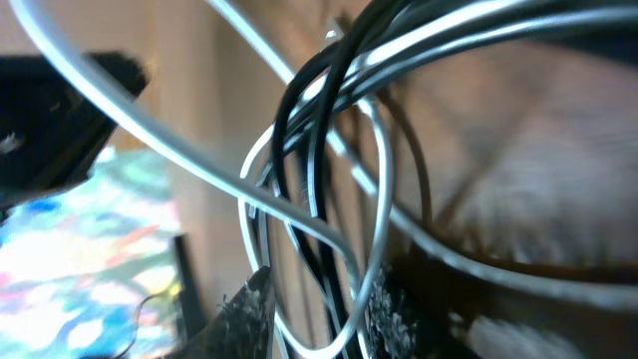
the spot at pixel (x=159, y=315) depth from viewpoint (centimeters) = 129.7
the spot at pixel (x=449, y=103) depth estimate (centimeters) = 6.8
distance from camera to the spot at pixel (x=229, y=344) (centimeters) = 5.8
nearest to cam (the spot at pixel (x=77, y=161)|the spot at pixel (x=603, y=103)) = spot at pixel (x=603, y=103)
the spot at pixel (x=475, y=117) depth from viewpoint (centimeters) = 6.3
